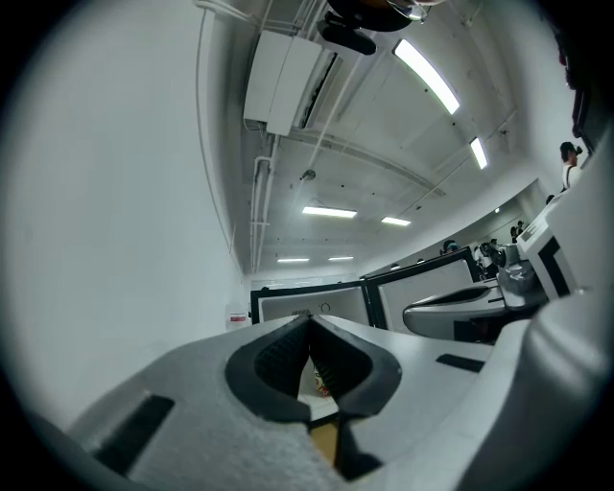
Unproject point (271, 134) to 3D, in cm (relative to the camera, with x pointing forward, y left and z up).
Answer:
(138.5, 41.5, 126.0)

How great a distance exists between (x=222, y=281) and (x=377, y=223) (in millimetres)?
4938

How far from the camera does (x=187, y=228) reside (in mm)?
673

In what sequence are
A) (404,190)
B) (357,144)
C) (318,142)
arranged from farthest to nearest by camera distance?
(404,190) > (357,144) > (318,142)

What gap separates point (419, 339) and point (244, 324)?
2058 millimetres

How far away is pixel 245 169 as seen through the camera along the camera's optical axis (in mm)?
2235

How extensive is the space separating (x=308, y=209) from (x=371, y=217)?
2.806m

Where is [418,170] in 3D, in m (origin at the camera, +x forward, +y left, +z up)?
(2.646, -2.541, 1.739)

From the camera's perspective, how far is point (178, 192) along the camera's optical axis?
0.537 m

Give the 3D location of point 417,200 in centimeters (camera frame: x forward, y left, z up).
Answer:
(373.2, -335.1, 136.9)

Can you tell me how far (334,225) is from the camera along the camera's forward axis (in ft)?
15.368

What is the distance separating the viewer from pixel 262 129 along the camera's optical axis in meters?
1.273

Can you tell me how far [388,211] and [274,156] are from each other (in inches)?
157.04

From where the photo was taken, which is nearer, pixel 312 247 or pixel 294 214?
pixel 294 214

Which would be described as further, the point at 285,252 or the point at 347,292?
the point at 285,252

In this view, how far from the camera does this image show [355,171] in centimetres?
280.3

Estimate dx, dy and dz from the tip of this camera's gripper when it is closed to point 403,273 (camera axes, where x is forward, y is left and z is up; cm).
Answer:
(33.5, -32.0, -4.5)

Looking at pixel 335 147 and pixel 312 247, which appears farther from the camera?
pixel 312 247

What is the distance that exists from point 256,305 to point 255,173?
5.733 feet

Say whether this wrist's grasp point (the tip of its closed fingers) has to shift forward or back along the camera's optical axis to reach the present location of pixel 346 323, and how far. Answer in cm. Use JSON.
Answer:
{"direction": "back", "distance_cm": 2.2}

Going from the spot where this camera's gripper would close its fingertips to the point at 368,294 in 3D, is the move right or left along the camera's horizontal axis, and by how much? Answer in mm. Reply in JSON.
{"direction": "right", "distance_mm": 204}

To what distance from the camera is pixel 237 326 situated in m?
1.601

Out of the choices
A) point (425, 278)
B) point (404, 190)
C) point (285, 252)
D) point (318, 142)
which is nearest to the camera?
point (425, 278)

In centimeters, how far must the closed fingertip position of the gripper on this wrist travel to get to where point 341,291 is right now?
41.6

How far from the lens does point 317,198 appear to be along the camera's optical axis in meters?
3.459

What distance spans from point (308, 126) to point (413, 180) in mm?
2988

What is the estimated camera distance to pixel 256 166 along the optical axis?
1.569m
